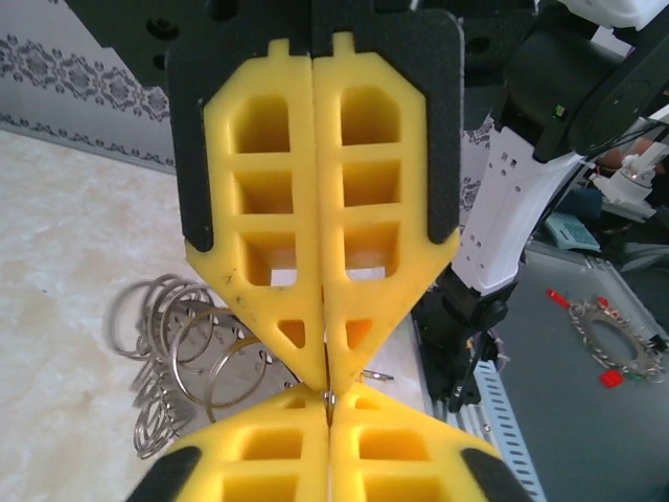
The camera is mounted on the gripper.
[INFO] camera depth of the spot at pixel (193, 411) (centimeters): 40
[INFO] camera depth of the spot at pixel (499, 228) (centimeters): 39
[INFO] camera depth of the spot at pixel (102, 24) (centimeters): 9
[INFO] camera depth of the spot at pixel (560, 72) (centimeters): 28
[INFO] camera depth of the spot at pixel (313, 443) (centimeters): 7
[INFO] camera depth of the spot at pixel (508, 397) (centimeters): 55
